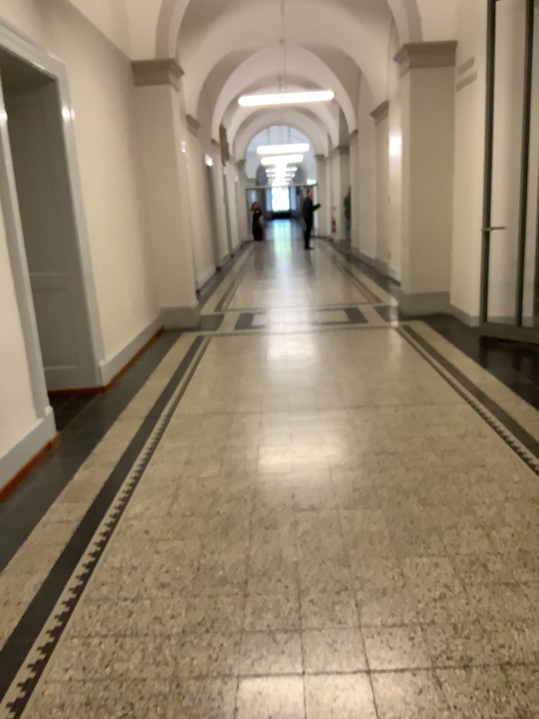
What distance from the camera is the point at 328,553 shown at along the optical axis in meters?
2.47

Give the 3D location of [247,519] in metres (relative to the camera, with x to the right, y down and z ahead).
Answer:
(-0.11, 0.74, 2.77)

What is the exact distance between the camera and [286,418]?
159 inches

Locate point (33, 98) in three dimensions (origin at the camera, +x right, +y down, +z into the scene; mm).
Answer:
(-1717, -1877, 4395)

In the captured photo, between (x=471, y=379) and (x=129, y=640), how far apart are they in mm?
3404

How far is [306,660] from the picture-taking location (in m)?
1.90

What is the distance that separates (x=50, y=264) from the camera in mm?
4672

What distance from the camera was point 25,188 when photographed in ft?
14.7

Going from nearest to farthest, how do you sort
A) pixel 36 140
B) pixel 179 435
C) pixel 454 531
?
pixel 454 531 → pixel 179 435 → pixel 36 140

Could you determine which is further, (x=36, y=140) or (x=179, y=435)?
(x=36, y=140)

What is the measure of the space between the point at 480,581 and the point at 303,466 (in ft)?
4.08

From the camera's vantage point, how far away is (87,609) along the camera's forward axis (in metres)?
2.20

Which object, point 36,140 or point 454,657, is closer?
point 454,657

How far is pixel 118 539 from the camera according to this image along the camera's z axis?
2666mm

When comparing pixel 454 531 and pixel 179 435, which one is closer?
pixel 454 531

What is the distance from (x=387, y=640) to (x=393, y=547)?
1.80ft

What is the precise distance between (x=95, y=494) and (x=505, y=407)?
8.64 feet

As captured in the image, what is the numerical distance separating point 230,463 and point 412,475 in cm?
99

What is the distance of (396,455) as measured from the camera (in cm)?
339

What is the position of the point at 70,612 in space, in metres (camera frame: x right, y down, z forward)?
(-0.72, 0.92, 2.19)

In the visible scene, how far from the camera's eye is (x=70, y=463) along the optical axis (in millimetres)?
3500

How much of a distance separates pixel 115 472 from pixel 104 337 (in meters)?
1.90

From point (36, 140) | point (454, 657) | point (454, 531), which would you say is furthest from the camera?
point (36, 140)
